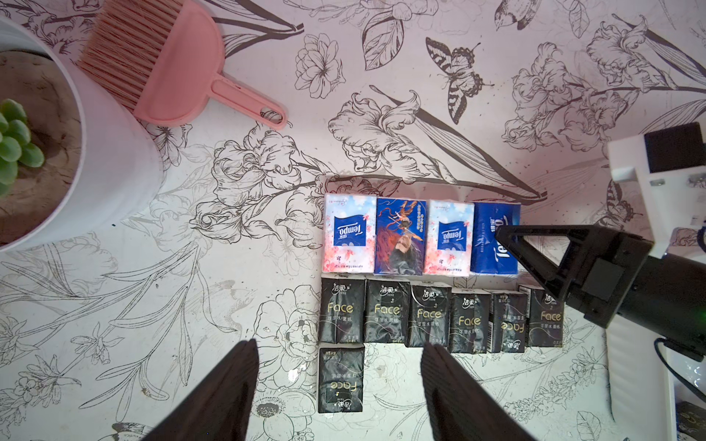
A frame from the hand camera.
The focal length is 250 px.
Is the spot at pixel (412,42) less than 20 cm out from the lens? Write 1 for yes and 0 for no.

0

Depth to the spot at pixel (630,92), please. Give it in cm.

Estimated at 31.8 cm.

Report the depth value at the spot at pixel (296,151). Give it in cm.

The spot at pixel (296,151) sits about 26.8 cm away.

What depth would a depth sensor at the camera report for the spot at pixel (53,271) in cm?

Around 23.9 cm.

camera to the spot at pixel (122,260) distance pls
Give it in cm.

Depth: 24.7 cm.

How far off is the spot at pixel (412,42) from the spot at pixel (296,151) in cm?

Close to 17.8 cm.

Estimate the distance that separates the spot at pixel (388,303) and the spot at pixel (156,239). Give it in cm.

Around 24.4 cm.

